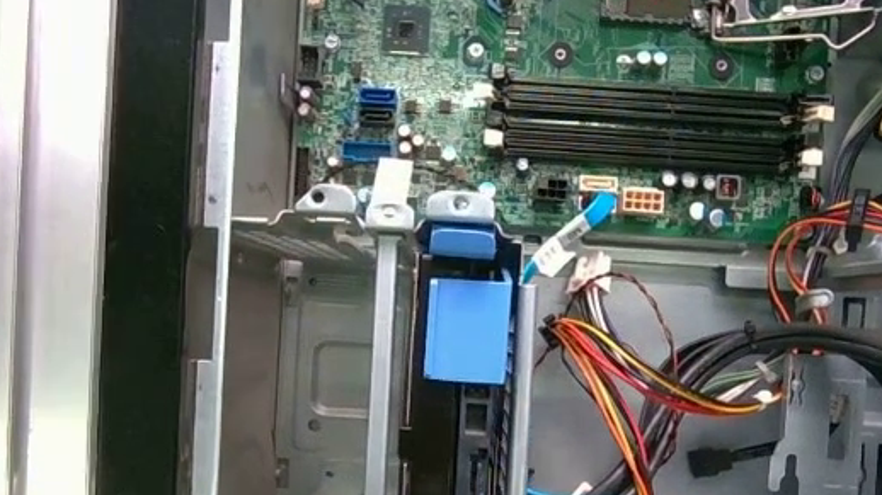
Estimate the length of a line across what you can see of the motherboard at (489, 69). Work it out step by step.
True span: about 24.3 cm
Endpoints: (299, 65), (825, 78)
Span in pixels = sqrt((825 - 299)^2 + (78 - 65)^2) = 526 px
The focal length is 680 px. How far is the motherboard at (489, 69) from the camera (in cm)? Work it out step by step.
Depth = focal length * true span / span in pixels = 680 * 24.3 / 526 = 31.4 cm
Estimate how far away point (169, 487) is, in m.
0.16
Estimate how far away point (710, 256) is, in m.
0.32
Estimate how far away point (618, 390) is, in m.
0.29
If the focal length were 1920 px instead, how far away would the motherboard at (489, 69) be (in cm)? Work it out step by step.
Depth = focal length * true span / span in pixels = 1920 * 24.3 / 526 = 88.7 cm
